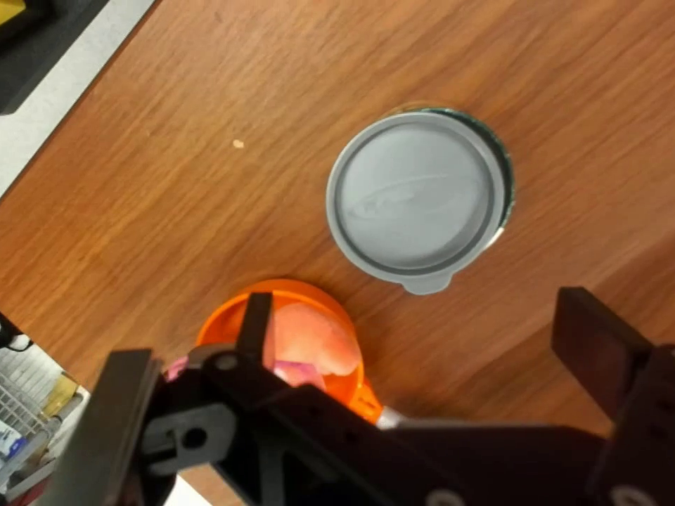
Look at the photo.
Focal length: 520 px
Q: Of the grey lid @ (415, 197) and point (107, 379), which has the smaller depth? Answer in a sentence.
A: Of the grey lid @ (415, 197) and point (107, 379), the lower depth value goes to point (107, 379).
